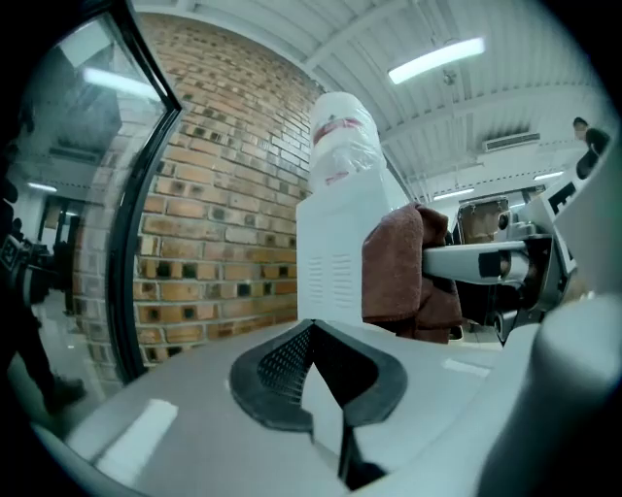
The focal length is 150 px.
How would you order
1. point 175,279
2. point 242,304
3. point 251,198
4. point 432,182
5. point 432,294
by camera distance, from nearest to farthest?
point 432,294
point 175,279
point 242,304
point 251,198
point 432,182

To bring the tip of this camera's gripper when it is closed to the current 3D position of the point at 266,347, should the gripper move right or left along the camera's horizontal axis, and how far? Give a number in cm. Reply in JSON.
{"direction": "left", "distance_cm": 3.0}

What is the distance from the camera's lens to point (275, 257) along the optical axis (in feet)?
1.788

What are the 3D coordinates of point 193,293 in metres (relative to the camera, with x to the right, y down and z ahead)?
(-0.330, 0.131, 0.345)

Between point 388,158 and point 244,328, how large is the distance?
118.72 inches

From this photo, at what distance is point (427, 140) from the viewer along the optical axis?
6.210ft

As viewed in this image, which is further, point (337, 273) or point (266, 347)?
point (337, 273)

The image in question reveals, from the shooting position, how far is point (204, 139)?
38.7 cm

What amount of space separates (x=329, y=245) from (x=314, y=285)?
0.368ft

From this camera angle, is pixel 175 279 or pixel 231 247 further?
pixel 231 247

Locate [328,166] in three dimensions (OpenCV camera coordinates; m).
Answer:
(0.056, -0.237, 0.393)

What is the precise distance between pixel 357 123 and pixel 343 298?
1.683ft

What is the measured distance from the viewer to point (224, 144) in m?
0.437

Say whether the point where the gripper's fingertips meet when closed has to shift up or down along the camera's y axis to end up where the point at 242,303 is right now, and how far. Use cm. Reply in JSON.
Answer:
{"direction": "down", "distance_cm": 12.9}

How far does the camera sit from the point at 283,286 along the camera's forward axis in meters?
0.551

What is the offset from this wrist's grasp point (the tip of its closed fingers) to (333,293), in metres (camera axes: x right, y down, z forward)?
(0.046, 0.050, 0.210)

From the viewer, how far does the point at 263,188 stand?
541mm

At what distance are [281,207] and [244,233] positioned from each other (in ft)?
0.644

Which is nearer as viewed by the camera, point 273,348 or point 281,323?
point 273,348

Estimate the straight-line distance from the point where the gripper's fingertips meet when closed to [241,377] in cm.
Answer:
7.5

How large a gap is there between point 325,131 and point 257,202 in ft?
1.131

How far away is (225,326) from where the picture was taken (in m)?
0.388

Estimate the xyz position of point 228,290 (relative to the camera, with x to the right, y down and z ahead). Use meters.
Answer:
(-0.252, 0.135, 0.415)

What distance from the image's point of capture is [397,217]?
11.6cm

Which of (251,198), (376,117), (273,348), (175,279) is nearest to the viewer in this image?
(273,348)

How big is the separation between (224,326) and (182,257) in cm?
24.1

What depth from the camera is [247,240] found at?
478 mm
